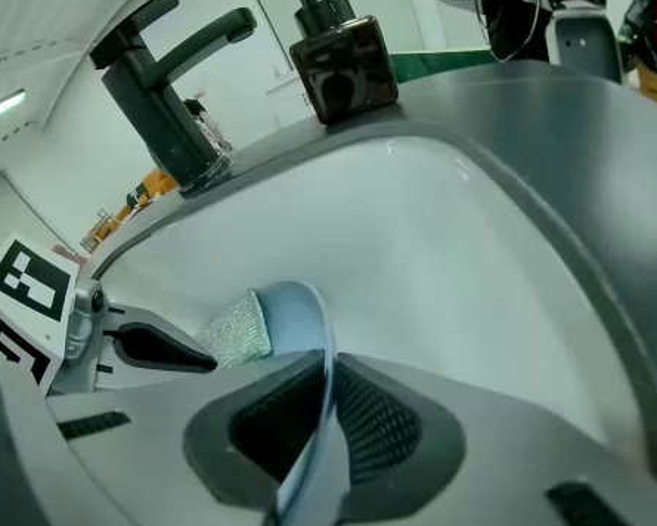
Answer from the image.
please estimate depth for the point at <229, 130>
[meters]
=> The point at <229, 130> sits about 2.373 m away.
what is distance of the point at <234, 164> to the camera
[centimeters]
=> It's 20.4 cm away.
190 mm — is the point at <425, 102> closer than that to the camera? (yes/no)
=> Yes
